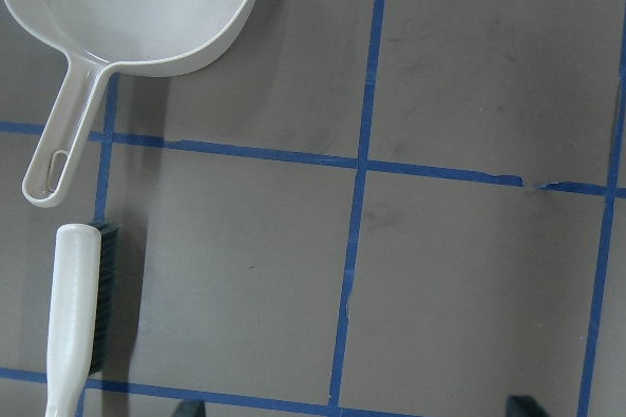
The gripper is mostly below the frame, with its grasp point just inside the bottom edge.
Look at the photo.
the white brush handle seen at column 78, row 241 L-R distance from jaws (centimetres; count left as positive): +21.9
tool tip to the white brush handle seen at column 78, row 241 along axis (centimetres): 26.6
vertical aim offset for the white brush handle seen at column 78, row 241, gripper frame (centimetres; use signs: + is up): +2.5
